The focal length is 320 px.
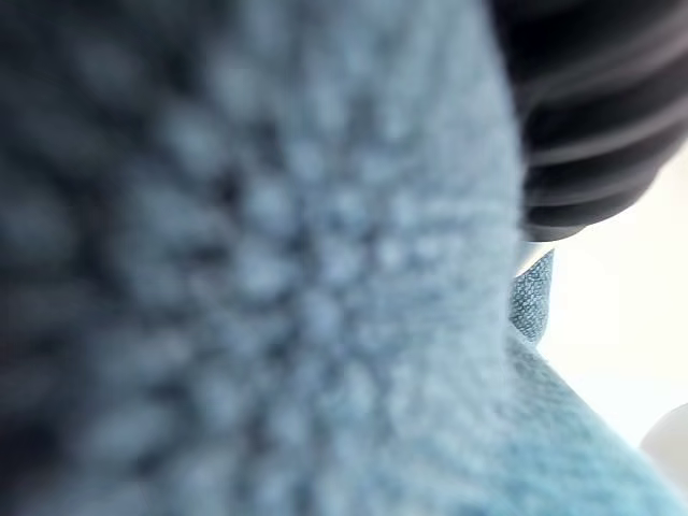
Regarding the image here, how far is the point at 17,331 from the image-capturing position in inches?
1.01

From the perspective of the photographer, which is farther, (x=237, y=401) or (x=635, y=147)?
(x=635, y=147)

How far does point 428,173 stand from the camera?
0.038 meters

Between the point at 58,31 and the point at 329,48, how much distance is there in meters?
0.023

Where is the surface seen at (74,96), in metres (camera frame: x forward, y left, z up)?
(0.027, 0.023, 0.014)

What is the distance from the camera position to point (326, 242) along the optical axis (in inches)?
1.36

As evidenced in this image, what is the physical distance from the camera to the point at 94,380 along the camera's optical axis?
0.088 ft

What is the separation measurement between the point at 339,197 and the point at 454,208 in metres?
0.015

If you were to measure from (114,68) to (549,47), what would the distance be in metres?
0.050

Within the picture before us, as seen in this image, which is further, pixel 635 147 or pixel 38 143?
pixel 635 147

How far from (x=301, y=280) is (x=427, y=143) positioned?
0.070 feet

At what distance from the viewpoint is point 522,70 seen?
46 mm

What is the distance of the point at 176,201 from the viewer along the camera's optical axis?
0.030 m

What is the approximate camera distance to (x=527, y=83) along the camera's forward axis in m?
0.047

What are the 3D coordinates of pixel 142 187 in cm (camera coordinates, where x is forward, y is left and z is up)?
(2.9, 1.9, 0.7)

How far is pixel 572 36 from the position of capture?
0.041 m

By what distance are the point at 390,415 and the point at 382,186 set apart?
0.079 ft

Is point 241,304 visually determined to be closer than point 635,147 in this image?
Yes

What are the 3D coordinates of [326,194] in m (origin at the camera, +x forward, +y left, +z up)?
(0.035, 0.003, 0.008)

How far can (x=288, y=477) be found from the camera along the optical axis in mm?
28
